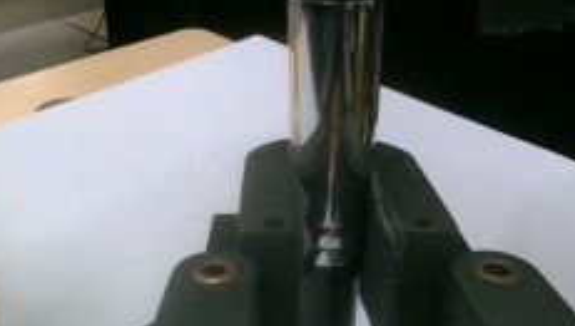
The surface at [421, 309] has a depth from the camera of seventy-one millimetres.
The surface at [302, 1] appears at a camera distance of sixty-eight millimetres.
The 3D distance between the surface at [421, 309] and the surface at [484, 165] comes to four hundred twelve millimetres.
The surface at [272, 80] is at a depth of five hundred thirty-seven millimetres.
